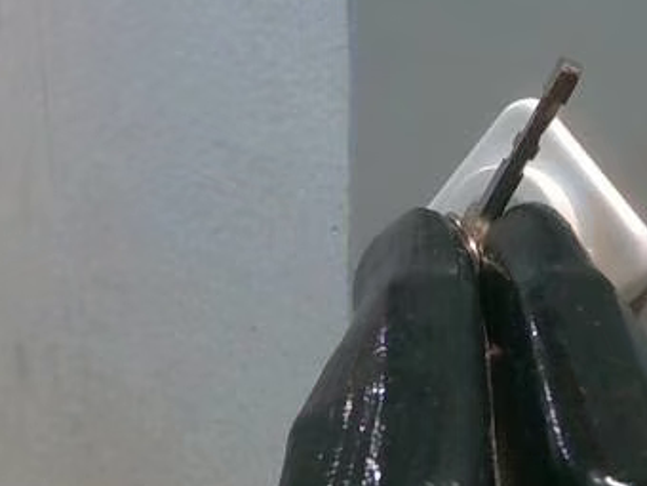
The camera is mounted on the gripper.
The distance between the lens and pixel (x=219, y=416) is 24.5cm.
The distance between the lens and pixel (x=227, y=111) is 23.9cm.
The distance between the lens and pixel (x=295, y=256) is 21.0cm.
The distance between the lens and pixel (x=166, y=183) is 27.4cm.
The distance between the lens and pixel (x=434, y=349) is 6.7cm.
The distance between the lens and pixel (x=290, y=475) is 6.3cm.
